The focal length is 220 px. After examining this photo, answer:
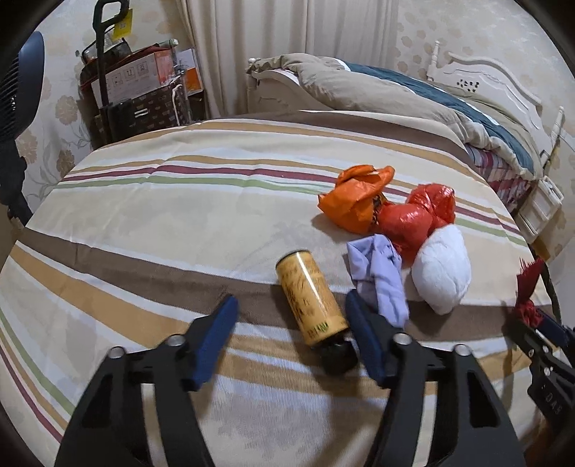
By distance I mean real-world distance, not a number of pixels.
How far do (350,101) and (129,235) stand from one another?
0.49 meters

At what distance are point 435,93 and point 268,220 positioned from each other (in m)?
1.45

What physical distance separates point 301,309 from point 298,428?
2.61 inches

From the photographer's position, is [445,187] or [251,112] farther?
[251,112]

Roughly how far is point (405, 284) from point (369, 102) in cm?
42.0

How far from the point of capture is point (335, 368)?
0.10m

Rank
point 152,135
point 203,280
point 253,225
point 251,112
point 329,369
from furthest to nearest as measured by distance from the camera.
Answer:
1. point 251,112
2. point 152,135
3. point 253,225
4. point 203,280
5. point 329,369

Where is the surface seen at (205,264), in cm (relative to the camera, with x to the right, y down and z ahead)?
(-5.7, 1.6, 14.4)

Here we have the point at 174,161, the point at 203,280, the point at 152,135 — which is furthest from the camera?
the point at 152,135

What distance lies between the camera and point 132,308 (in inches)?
4.64

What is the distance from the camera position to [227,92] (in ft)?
4.74

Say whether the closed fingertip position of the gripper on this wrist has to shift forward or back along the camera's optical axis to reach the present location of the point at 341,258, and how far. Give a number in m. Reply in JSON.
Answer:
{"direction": "forward", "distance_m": 0.020}

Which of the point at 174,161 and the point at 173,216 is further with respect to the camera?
the point at 174,161

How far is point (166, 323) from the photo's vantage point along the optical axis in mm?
115

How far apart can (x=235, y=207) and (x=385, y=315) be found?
140mm

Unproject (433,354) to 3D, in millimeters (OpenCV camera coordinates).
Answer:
(60, 47, 68)

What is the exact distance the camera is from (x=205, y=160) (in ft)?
0.76

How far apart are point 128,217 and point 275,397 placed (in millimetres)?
198

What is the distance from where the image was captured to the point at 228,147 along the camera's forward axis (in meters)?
0.25

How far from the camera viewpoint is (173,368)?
0.192 ft

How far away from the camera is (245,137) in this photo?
263mm

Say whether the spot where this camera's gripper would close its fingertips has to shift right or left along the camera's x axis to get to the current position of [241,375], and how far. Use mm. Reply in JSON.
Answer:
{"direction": "left", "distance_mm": 25}

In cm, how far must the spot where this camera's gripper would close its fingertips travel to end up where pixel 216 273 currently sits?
5.0

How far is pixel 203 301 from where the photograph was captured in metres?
0.13

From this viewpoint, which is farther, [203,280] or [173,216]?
[173,216]

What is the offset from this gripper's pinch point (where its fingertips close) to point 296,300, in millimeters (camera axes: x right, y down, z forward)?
(4, -4, -19)

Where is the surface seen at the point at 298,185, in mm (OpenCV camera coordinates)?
(9, -53, 202)
